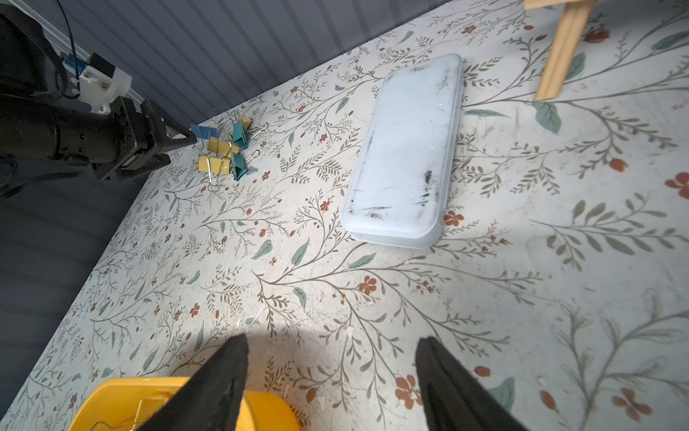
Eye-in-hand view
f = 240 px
What's the 3D distance the surface at <469, 215> to the surface at <218, 79>? A rough figure will do.

63 cm

does the camera sit more than 10 cm from the surface at <123, 174>
Yes or no?

yes

Say whether the surface at <575, 112> is located less than 8 cm from the camera that shot this. Yes or no?

no

